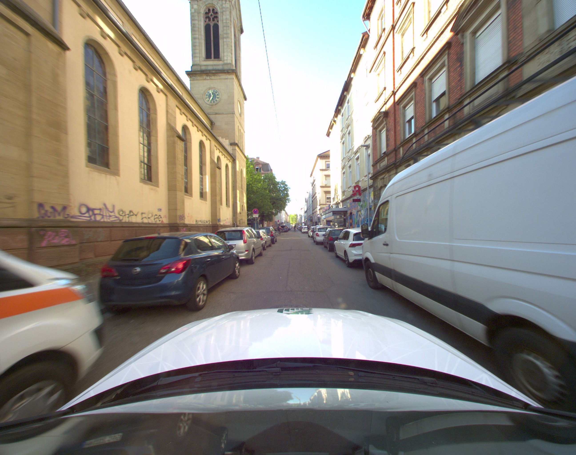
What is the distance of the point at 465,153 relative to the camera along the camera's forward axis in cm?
237

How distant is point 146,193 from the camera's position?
9.84 metres

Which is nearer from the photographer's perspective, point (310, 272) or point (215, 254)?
point (215, 254)

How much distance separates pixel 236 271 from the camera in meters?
6.42

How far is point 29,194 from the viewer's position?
509cm

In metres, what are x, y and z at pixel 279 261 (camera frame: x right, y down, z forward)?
(-0.56, 1.49, 9.33)

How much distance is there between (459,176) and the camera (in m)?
2.44

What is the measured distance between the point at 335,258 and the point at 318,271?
315 cm

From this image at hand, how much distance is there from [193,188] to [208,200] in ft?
8.46

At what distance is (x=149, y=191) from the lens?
32.9ft

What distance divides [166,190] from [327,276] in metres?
9.67

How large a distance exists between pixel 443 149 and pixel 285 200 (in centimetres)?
3882

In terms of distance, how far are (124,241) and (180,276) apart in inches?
54.6

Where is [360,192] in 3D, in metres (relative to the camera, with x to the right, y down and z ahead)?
(5.66, -2.70, 17.76)

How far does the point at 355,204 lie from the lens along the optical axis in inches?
797

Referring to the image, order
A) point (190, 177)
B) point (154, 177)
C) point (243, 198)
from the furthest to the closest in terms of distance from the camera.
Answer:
point (243, 198), point (190, 177), point (154, 177)

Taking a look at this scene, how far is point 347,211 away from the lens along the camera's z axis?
75.8 ft

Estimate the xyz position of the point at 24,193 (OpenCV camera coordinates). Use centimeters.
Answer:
(-623, -76, 502)

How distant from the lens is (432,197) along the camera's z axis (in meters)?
2.89

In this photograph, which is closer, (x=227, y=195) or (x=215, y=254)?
(x=215, y=254)

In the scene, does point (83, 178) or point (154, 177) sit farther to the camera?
point (154, 177)

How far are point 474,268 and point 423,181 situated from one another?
54.2 inches

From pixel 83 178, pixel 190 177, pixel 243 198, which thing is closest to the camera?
pixel 83 178
